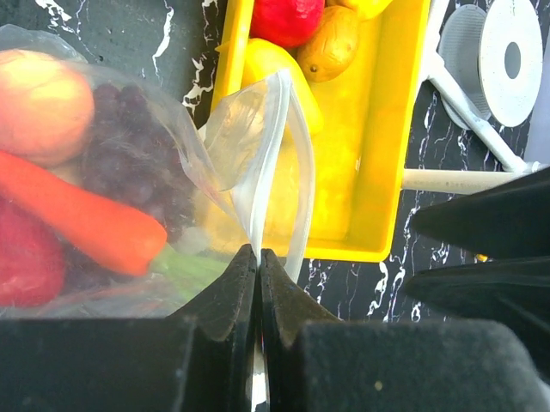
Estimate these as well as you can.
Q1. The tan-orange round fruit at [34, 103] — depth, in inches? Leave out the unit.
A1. 9.7

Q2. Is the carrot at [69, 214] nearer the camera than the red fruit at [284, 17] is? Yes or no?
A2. Yes.

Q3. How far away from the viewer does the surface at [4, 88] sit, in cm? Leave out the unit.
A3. 23.9

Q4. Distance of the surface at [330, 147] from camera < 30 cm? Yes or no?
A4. No.

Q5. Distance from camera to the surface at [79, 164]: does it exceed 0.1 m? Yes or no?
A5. Yes.

